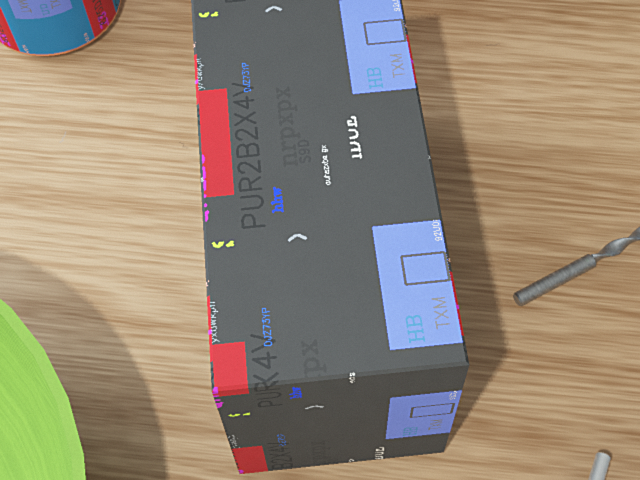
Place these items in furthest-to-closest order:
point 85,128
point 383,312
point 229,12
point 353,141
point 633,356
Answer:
point 85,128, point 633,356, point 229,12, point 353,141, point 383,312

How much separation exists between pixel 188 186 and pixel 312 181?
0.318 ft

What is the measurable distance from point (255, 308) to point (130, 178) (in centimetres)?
12.4

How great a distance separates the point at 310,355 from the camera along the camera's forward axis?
243mm

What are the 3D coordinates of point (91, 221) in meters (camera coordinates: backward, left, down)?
(-0.347, 0.079, -0.006)

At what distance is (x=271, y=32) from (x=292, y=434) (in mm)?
115

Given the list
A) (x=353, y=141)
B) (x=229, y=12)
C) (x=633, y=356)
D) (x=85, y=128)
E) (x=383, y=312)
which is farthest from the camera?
(x=85, y=128)

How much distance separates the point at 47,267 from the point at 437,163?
139mm

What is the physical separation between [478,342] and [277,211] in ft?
0.312

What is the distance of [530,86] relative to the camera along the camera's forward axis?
1.216 ft

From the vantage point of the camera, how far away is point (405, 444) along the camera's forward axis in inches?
11.55

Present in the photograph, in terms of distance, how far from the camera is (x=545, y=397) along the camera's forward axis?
31.3cm

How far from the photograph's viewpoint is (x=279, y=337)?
0.245 meters

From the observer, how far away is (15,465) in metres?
0.286

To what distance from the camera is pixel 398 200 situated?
0.263 m

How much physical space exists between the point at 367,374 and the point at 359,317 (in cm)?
1.5

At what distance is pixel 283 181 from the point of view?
0.267m

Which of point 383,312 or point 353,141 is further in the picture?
point 353,141

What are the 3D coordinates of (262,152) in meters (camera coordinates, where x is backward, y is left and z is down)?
(-0.272, 0.016, -0.024)

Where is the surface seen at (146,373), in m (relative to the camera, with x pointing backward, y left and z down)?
(-0.320, 0.055, 0.042)

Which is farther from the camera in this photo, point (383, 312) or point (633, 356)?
point (633, 356)

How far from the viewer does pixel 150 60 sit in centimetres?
38.0

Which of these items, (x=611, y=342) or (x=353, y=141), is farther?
(x=611, y=342)
